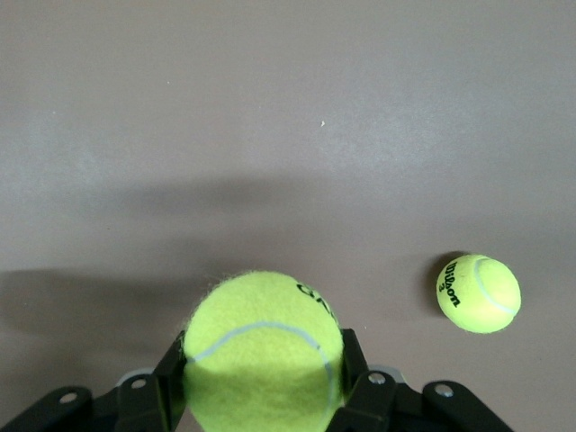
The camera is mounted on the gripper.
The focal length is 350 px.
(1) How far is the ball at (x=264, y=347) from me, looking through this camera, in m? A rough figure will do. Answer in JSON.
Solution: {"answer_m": 0.11}
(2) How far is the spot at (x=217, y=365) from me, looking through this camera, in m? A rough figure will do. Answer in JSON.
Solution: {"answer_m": 0.12}
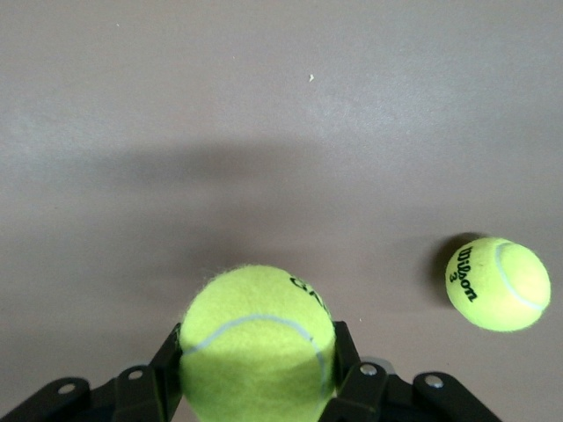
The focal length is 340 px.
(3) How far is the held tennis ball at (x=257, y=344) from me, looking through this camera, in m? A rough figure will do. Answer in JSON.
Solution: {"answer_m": 0.11}
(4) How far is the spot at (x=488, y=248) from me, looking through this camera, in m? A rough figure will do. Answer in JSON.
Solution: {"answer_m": 0.24}
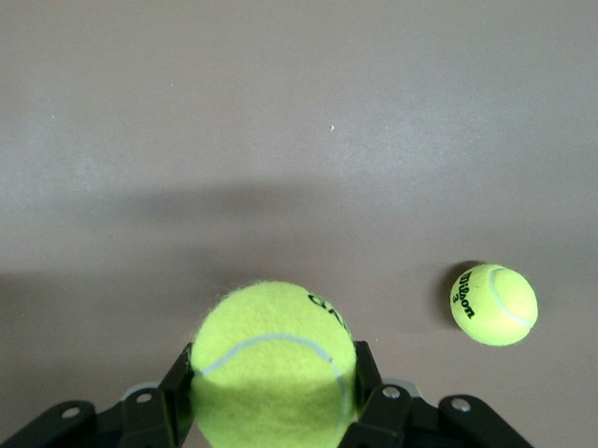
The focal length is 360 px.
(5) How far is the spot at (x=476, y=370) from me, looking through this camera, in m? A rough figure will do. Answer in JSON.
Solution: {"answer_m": 0.35}
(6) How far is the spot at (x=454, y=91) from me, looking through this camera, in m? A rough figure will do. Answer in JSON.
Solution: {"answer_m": 0.32}
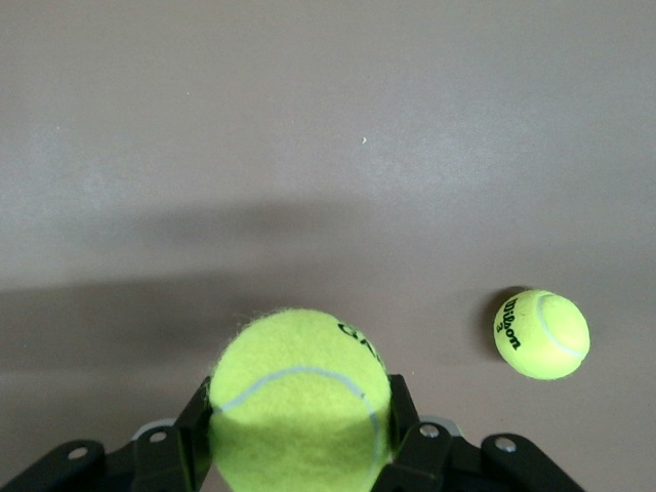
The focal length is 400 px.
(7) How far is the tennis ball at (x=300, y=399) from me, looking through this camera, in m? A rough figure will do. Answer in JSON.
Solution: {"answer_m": 0.11}
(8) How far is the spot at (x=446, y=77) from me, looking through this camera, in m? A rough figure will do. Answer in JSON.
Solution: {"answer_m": 0.31}
